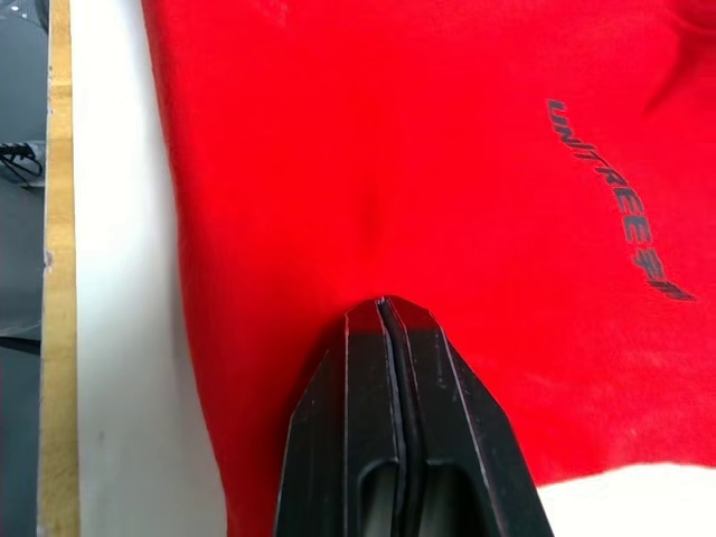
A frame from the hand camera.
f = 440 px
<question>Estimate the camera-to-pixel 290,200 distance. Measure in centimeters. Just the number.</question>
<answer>10.3</answer>
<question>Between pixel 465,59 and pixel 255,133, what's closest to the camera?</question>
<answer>pixel 255,133</answer>
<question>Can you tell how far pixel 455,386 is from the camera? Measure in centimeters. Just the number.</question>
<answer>6.5</answer>
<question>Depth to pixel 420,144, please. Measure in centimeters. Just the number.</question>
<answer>12.2</answer>
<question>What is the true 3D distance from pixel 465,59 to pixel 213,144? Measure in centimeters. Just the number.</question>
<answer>9.0</answer>
